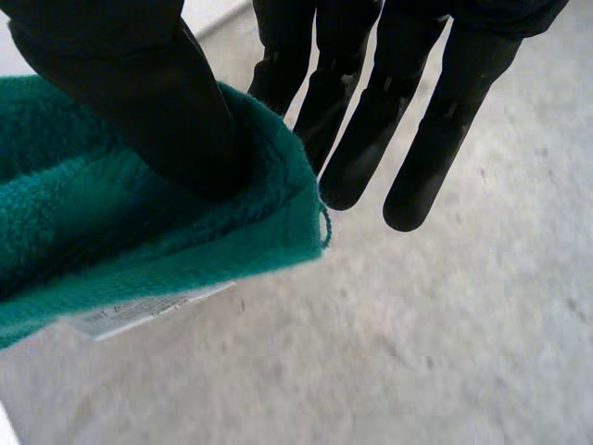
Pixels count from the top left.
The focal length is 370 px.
(1) Quick check: how far is the spot at (x=444, y=407) from the spot at (x=457, y=376)?
Options: 1.6 cm | 2.9 cm | 0.9 cm | 5.3 cm
Solution: 5.3 cm
(2) Quick check: how far is the spot at (x=501, y=273) from the spot at (x=296, y=395)?
Options: 143.2 cm | 264.7 cm | 77.5 cm | 41.9 cm
Solution: 41.9 cm
(3) Quick check: how far is the spot at (x=515, y=421) from the spot at (x=498, y=108)?
Options: 135.1 cm | 61.7 cm
Solution: 61.7 cm
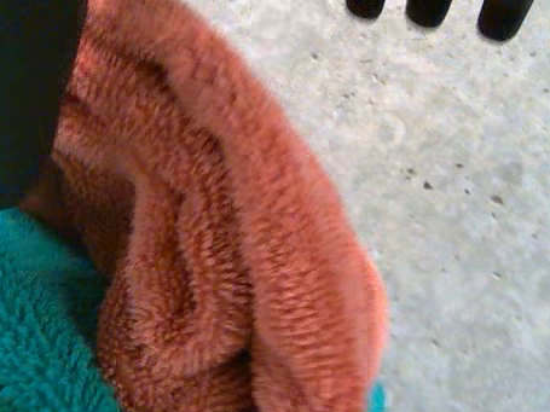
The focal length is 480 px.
(4) Quick check: how far is the spot at (x=444, y=181) from the spot at (x=543, y=308)?
Options: 30.9 cm | 4.9 cm | 9.1 cm | 16.8 cm
Solution: 16.8 cm
(5) Quick check: how far is the spot at (x=291, y=73) from the spot at (x=534, y=146)?
Options: 10.1 cm | 27.4 cm | 16.6 cm
Solution: 27.4 cm
(6) Quick check: how far is the spot at (x=301, y=32) from the spot at (x=343, y=94)?
Options: 8.7 cm | 5.6 cm
Solution: 8.7 cm
